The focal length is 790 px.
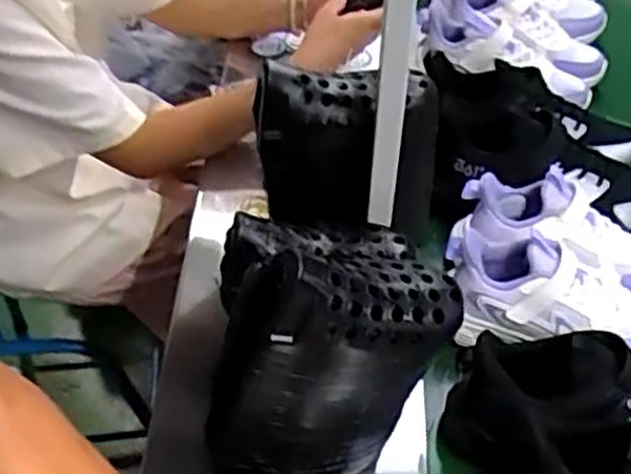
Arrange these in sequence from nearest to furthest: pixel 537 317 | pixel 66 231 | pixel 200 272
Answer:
1. pixel 537 317
2. pixel 200 272
3. pixel 66 231

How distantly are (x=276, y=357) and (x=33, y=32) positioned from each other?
53.6cm

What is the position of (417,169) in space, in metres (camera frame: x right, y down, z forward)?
(0.102, -0.067, 0.792)

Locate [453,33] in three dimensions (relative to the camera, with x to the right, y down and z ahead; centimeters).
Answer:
(18.5, -27.1, 106.7)

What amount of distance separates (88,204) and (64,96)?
0.197 m

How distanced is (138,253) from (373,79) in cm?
50.0

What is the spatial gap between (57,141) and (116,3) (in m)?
0.445

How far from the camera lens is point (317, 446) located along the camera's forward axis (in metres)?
0.573

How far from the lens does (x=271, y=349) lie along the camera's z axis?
47.7cm

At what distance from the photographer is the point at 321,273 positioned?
46.4 cm

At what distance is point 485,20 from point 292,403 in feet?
2.269

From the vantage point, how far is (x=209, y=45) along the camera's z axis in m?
1.617

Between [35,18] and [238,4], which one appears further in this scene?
[238,4]

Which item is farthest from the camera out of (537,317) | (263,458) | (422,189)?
(422,189)

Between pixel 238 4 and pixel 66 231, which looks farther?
pixel 238 4

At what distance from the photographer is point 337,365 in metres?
0.493

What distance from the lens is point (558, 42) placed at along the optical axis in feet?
3.656

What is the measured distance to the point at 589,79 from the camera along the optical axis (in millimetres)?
1074

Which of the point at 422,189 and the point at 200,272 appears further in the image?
the point at 200,272

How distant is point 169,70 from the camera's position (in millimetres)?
1612

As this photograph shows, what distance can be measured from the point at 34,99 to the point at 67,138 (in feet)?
0.172

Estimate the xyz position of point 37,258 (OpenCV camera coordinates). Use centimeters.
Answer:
(-34.8, 2.9, 105.2)

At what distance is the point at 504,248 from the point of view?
29.94 inches
